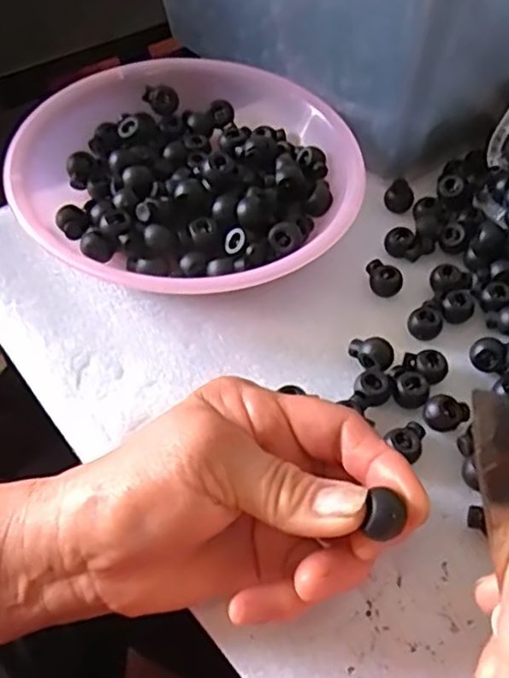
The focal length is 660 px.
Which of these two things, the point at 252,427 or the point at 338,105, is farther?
the point at 338,105

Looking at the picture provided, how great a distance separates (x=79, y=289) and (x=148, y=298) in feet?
0.12

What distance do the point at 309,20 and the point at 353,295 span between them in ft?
0.54

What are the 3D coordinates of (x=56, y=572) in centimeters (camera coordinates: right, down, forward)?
(-7.2, 8.5, 24.0)

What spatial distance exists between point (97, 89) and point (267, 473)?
0.29m

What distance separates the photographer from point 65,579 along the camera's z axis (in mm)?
242

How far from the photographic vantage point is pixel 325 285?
368mm

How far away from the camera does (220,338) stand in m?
0.34

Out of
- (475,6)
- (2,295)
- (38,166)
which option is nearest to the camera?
(475,6)

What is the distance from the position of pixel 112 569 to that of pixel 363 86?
30.0 cm

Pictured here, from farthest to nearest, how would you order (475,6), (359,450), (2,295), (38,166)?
(38,166) > (2,295) > (475,6) > (359,450)

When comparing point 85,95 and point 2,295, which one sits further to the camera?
point 85,95

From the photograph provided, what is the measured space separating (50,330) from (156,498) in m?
0.15

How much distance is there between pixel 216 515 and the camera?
0.750ft

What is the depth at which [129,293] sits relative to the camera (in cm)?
35.6

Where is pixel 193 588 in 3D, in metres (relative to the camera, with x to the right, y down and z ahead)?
(-0.023, 0.093, 0.245)

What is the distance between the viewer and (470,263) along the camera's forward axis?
377 millimetres

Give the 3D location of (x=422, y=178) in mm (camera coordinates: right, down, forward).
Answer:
(109, -104, 430)

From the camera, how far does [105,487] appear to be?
0.766 ft

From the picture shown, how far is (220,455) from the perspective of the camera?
0.743 ft

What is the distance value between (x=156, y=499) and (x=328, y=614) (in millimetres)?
95

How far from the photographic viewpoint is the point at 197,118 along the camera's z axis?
42.7 cm

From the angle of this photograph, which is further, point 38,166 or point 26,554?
point 38,166
